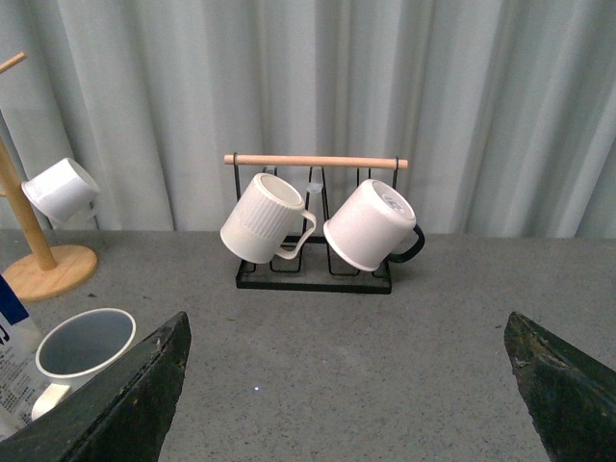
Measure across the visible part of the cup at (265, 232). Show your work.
Actual size ≈ 11.6 cm
Edges: (247, 260), (294, 188)
Size in pixels = √((294 − 247)² + (260 − 188)²) = 86 px
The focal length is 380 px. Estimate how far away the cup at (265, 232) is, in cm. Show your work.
Depth = focal length × actual size ÷ size in pixels = 380 × 11.6 ÷ 86 = 51.3 cm
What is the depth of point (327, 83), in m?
0.587
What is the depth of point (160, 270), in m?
0.601
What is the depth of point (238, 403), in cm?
39.5
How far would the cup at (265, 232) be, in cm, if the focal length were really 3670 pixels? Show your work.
Depth = focal length × actual size ÷ size in pixels = 3670 × 11.6 ÷ 86 = 495.0 cm
